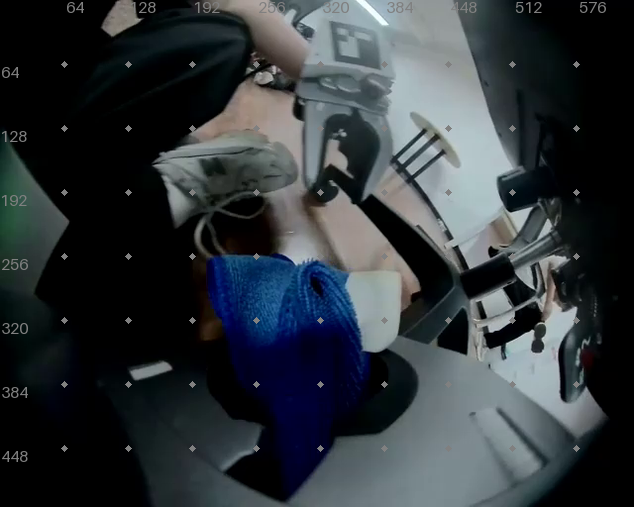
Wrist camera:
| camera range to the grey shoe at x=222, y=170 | 5.9 inches |
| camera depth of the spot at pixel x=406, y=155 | 74.2 inches |
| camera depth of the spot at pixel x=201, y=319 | 5.1 inches |
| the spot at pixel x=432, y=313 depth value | 5.2 inches |
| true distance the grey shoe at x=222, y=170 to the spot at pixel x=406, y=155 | 105.6 inches |
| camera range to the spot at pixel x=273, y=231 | 9.9 inches |
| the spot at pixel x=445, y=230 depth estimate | 70.6 inches |
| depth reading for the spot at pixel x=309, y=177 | 5.5 inches |
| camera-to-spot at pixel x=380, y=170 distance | 5.9 inches |
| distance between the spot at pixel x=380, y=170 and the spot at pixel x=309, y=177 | 3.2 inches |
